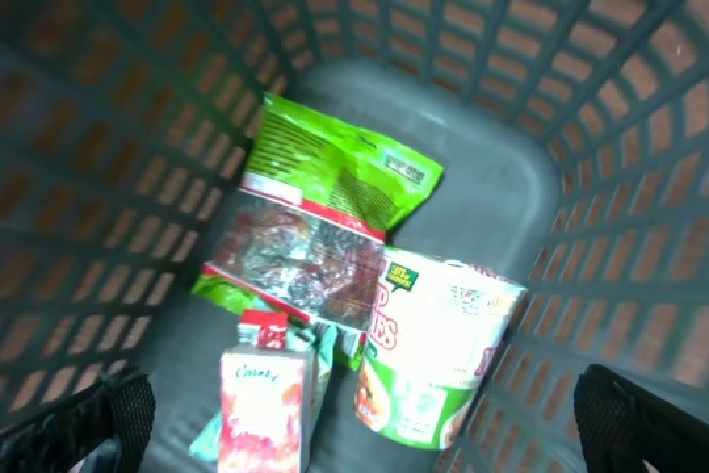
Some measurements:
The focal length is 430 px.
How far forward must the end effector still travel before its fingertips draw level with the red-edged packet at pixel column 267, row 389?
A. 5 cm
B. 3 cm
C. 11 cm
C
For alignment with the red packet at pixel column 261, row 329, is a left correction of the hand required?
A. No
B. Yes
B
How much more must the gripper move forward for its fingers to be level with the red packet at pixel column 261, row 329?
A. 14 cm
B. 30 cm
A
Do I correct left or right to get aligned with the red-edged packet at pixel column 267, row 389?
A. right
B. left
B
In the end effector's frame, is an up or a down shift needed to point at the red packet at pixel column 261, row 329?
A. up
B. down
B
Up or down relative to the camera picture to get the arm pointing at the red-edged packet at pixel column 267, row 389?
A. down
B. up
A
